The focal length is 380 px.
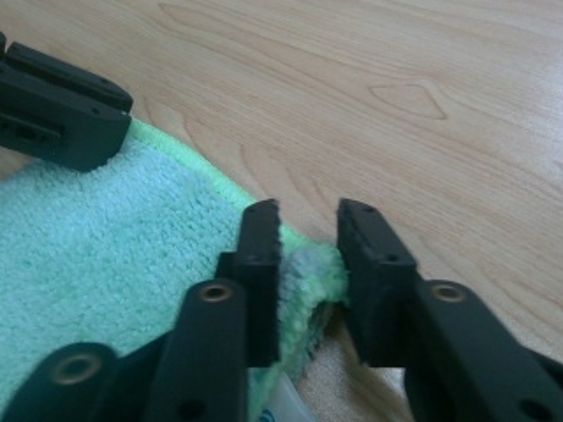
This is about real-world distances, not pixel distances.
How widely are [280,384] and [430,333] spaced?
0.033 m

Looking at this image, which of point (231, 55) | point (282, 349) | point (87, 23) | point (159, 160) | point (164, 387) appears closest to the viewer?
point (164, 387)

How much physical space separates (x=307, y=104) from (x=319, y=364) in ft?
0.318

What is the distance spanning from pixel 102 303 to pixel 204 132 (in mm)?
77

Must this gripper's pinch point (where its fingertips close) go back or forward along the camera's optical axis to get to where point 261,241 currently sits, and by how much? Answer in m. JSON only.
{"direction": "back", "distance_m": 0.035}

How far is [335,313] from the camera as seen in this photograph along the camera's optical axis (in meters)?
0.090

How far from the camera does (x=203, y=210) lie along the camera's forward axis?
0.340ft

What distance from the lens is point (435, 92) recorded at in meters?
0.147

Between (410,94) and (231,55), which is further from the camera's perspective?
(231,55)

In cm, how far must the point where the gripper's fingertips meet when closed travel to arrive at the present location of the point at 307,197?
1.8

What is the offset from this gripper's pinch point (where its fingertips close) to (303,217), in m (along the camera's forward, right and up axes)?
(0.010, 0.000, 0.004)

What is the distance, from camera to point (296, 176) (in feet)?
0.431

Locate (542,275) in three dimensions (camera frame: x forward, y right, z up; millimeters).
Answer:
(106, 72, -18)

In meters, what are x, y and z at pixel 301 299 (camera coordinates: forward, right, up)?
(0.082, 0.004, -0.019)

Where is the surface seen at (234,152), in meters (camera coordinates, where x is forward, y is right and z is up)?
(0.140, -0.017, 0.022)

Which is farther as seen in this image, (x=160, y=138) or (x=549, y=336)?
(x=160, y=138)

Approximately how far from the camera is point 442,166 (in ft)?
0.421

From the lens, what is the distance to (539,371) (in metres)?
0.051

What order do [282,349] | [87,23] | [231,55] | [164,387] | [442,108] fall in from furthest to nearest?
1. [87,23]
2. [231,55]
3. [442,108]
4. [282,349]
5. [164,387]

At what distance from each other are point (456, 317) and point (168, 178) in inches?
3.36

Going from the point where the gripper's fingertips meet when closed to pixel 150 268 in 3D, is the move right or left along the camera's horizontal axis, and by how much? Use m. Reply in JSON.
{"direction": "left", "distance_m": 0.040}

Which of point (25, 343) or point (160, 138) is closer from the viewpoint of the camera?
point (25, 343)

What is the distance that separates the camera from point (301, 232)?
12.0 centimetres

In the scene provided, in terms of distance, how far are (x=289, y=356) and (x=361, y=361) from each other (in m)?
0.015

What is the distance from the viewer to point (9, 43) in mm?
194

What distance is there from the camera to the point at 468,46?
0.523 ft

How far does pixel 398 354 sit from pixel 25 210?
109 mm
